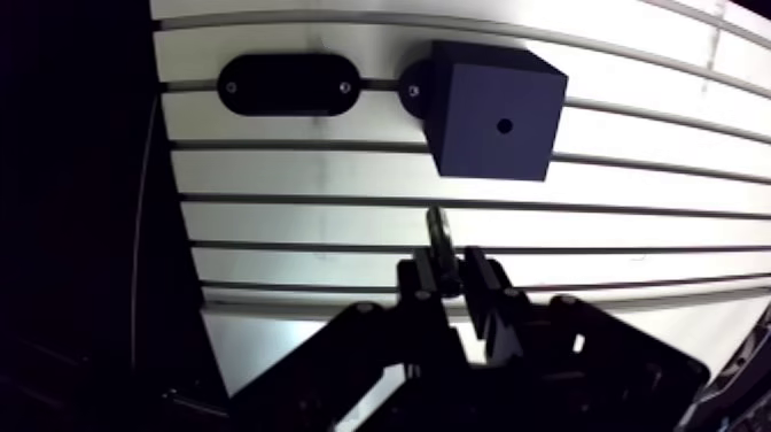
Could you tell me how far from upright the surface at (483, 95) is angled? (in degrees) 89
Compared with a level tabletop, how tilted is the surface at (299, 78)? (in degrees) 20
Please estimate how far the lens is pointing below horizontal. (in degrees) 56
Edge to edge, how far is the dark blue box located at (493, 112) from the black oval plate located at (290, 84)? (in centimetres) 4.8
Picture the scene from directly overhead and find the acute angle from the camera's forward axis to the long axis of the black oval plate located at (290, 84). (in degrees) 82
